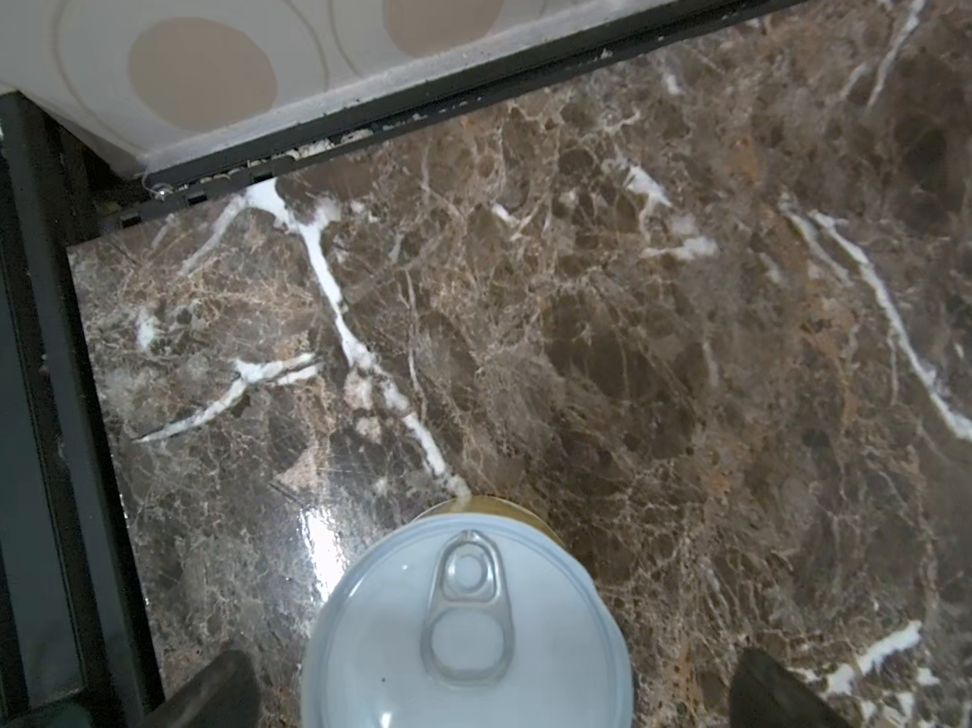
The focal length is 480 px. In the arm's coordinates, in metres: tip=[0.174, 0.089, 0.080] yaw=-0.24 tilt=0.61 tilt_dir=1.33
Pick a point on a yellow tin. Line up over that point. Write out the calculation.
Yellow tin: at (467, 684)
Going straight down, the gripper lands at: (485, 654)
Gap right in the picture: about -0.005 m
Gap up in the picture: about -0.006 m
Picture right, in the arm's axes = (cos(yaw), sin(yaw)) = (cos(-0.24), sin(-0.24)) = (0.971, -0.238)
Picture up, in the arm's axes = (-sin(yaw), cos(yaw)) = (0.238, 0.971)
Move = gap right * picture right + gap up * picture up = -0.005 * (0.971, -0.238) + (-0.006) * (0.238, 0.971) = (-0.006, -0.005) m
New position = tip + move = (0.174, 0.089) + (-0.006, -0.005) = (0.168, 0.084) m
Length of the move = sqrt((-0.006)^2 + (-0.005)^2) = 0.008 m
Lined up to begin with (within 0.02 m)? 0.008 < 0.02, so yes
